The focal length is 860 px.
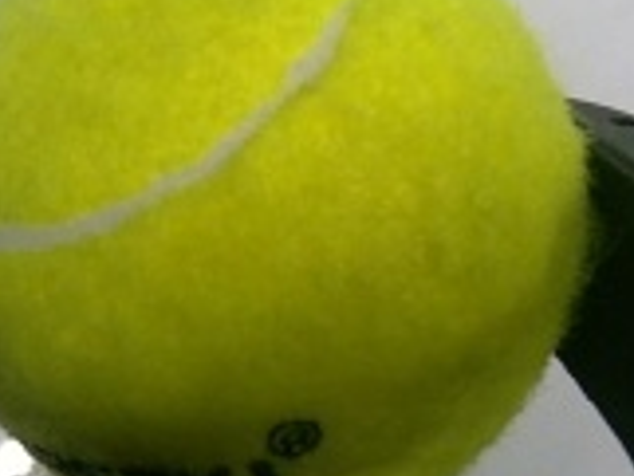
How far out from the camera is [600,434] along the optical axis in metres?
0.255

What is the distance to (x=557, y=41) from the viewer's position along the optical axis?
0.745ft

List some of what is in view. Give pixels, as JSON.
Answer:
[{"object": "tennis ball", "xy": [257, 206]}]

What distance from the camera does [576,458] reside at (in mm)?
255

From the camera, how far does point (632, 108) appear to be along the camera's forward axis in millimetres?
236

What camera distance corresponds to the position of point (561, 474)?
0.837ft

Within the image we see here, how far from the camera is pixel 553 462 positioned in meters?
0.254
